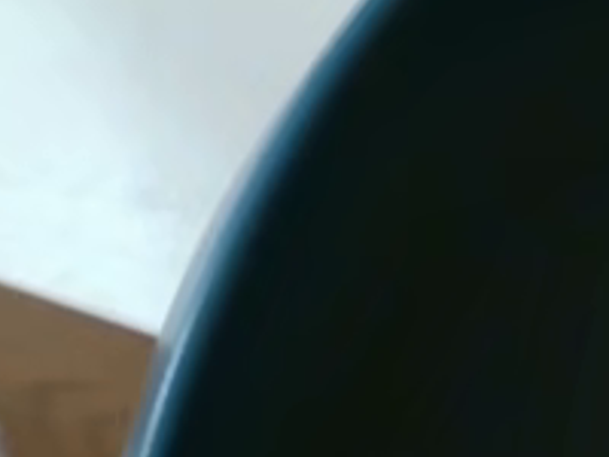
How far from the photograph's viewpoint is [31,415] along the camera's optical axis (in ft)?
2.597

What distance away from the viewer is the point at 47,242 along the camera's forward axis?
879 millimetres

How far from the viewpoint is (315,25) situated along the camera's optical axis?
1.753 feet

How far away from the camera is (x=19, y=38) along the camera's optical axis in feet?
2.390

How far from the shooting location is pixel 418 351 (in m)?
0.134

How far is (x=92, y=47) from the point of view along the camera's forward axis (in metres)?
0.672

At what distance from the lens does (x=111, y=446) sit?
73.1cm

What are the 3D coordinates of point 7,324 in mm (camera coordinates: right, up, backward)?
(-287, -93, -924)

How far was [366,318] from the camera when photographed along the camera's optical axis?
0.128 meters

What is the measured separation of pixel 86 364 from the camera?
2.734ft

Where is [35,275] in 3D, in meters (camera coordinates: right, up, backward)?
(-0.264, -0.047, -0.942)
